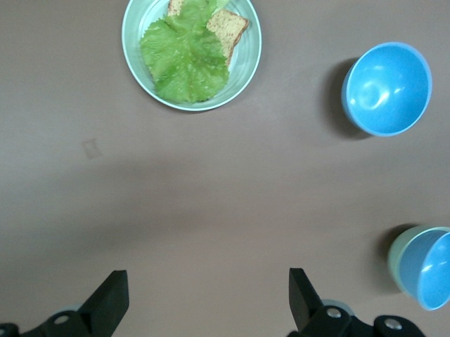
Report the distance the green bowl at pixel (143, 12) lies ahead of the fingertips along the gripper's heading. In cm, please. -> approx. 24.7cm
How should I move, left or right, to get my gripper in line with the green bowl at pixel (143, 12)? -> left
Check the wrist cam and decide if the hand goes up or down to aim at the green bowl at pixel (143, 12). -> up
